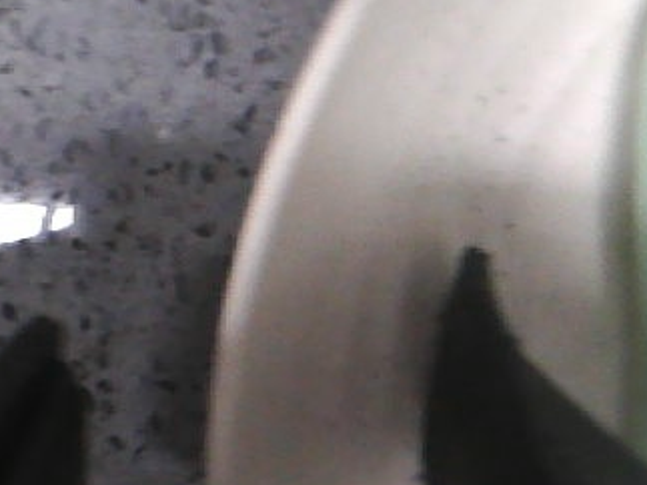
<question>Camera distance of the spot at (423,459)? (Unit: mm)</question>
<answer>128mm.</answer>
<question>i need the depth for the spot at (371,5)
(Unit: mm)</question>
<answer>98mm.</answer>
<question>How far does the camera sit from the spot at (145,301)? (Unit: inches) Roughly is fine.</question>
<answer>5in.</answer>
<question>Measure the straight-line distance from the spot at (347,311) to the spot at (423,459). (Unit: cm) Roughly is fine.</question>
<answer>2cm.</answer>
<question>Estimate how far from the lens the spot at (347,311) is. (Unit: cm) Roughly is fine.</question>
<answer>12cm.</answer>
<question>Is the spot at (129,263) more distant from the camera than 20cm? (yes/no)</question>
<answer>No.</answer>
